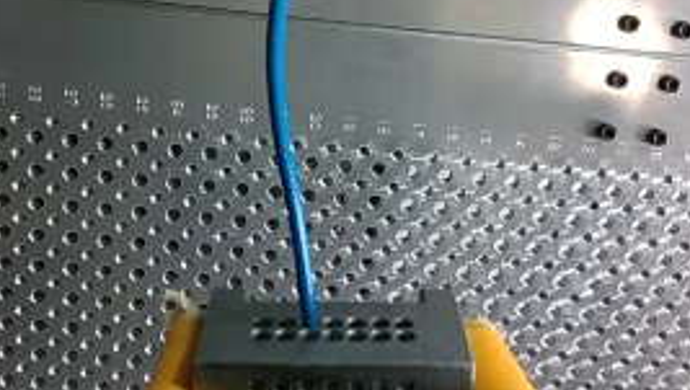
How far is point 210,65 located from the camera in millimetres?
440

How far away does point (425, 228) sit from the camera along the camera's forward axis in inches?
18.49

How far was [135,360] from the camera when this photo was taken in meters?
0.491

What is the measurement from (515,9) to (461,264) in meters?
0.152

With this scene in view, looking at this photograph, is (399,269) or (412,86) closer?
(412,86)

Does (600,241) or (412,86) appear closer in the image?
(412,86)

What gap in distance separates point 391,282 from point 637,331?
0.521 feet

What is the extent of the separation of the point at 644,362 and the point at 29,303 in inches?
15.30

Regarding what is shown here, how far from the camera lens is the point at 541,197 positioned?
467 mm

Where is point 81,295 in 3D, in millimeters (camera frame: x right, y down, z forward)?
(-163, 62, 474)

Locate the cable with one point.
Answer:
(282, 130)

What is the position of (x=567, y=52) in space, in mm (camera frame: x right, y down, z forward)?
(124, -79, 444)

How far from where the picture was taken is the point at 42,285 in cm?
47.2

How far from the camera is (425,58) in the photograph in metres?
0.442

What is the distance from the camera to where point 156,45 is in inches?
17.14

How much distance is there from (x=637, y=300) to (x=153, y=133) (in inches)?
12.28

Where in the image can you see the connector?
(334, 349)

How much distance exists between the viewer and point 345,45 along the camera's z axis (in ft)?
1.439

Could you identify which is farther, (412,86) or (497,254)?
(497,254)
